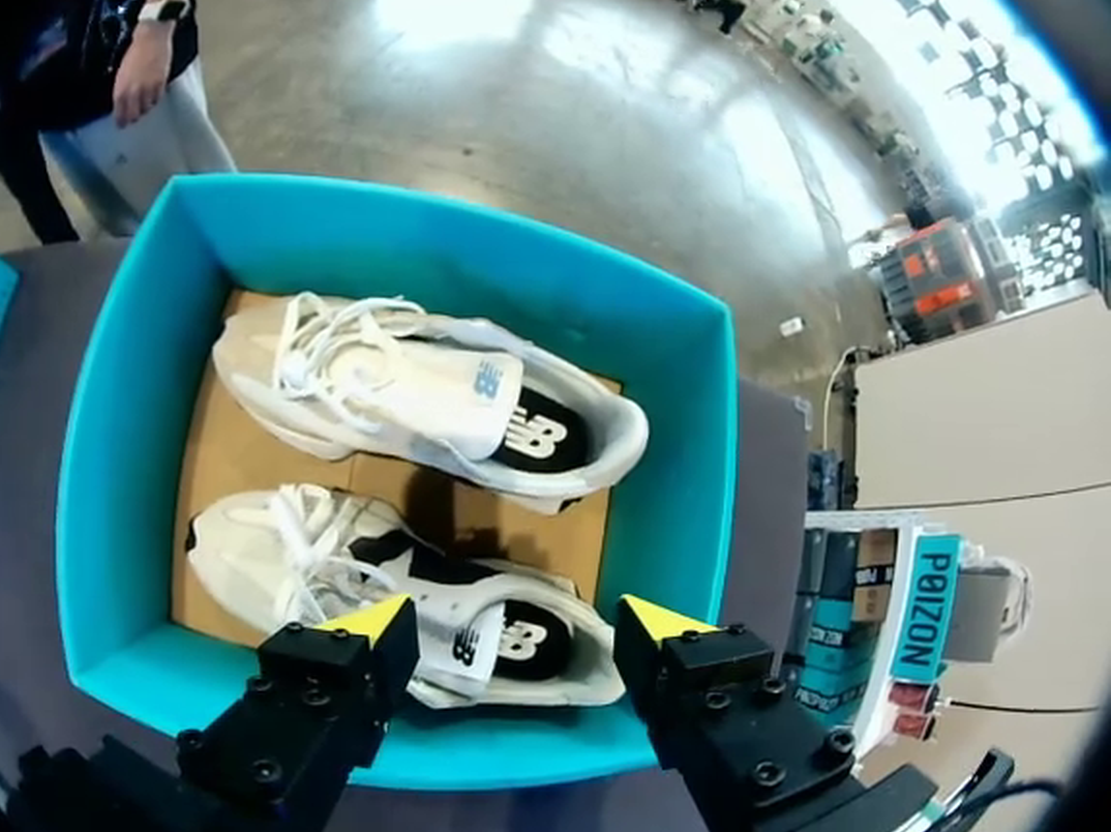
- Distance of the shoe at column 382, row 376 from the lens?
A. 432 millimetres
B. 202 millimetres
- B.
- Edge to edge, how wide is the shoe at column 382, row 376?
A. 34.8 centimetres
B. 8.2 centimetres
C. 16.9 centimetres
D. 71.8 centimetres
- B.
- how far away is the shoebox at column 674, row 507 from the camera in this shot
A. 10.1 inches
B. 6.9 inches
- A.
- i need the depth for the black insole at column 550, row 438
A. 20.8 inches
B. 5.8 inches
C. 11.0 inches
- C.
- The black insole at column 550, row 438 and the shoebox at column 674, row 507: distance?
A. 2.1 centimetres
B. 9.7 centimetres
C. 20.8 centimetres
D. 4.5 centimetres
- B.
